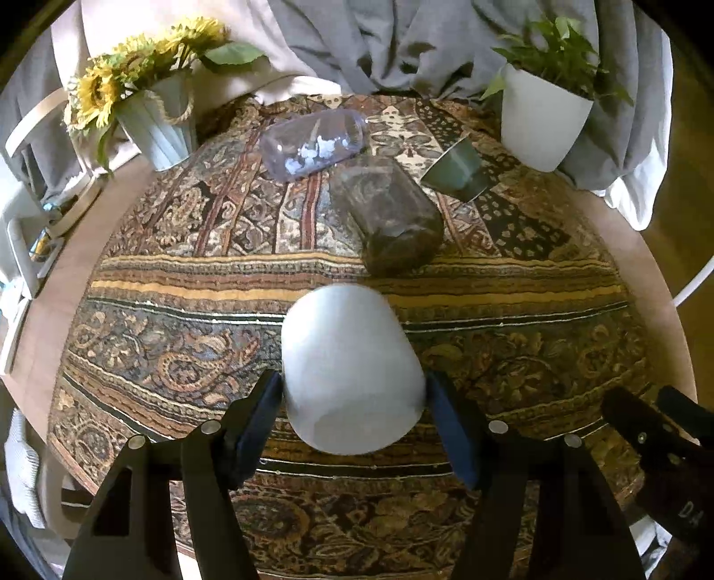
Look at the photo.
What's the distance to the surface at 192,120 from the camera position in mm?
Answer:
325
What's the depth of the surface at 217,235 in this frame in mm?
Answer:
248
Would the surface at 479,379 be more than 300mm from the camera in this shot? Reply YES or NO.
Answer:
NO
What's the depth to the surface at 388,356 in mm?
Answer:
103
